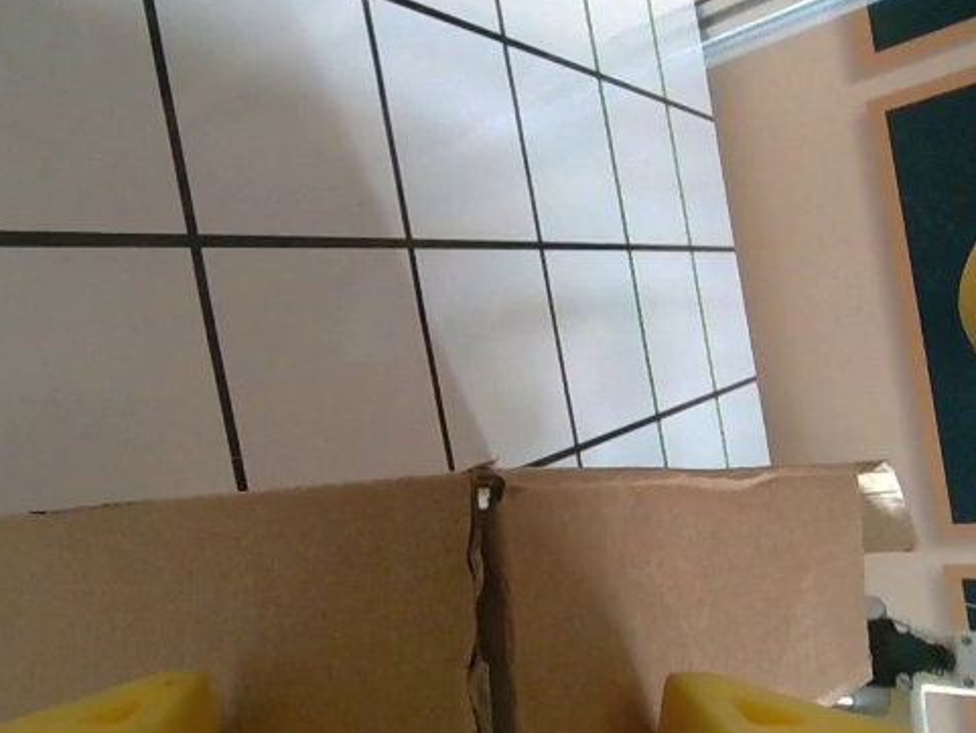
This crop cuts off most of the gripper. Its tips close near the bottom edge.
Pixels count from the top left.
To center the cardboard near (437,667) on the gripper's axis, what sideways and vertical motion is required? right: 0.0 centimetres and up: 1.8 centimetres
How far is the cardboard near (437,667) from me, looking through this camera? 7.5 centimetres
